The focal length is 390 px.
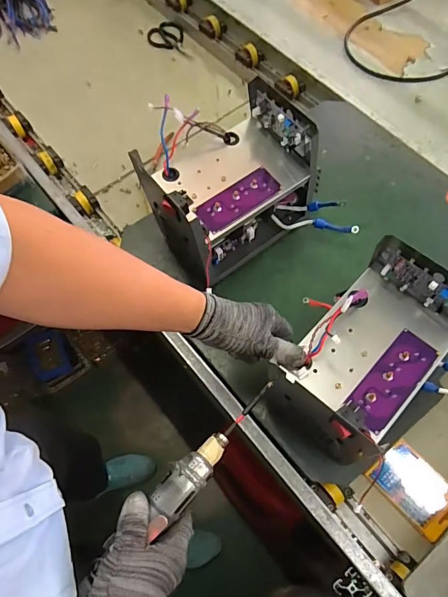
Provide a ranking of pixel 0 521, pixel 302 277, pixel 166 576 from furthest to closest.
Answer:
pixel 302 277 → pixel 166 576 → pixel 0 521

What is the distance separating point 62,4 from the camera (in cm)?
133.4

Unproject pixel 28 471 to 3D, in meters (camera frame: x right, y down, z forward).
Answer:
(-0.172, 0.160, 0.333)

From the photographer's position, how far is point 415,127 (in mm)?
869

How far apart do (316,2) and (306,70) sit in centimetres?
29.6

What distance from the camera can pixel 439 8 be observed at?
103.2 centimetres

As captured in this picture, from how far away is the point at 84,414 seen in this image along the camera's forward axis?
133.0 cm

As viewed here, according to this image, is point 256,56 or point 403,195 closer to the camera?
point 403,195

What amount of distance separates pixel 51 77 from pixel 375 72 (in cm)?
81.2

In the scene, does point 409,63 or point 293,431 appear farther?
point 409,63

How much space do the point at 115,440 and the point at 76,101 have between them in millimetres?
999

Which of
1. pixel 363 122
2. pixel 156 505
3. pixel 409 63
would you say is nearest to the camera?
pixel 156 505

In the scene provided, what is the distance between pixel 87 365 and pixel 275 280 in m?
0.956

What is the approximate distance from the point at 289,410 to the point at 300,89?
782 mm

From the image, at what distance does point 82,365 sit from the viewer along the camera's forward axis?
1.398 metres

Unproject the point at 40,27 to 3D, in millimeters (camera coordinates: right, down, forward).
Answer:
(-517, -745, 1299)

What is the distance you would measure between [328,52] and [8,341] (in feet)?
4.218

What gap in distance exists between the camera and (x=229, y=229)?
60.4cm

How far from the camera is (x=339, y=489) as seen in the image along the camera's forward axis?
1.735 ft

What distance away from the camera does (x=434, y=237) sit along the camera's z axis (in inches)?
27.82

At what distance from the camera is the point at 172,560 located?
13.55 inches

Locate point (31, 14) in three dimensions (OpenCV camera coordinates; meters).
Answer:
(-0.552, -0.793, 1.328)

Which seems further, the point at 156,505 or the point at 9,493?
the point at 156,505
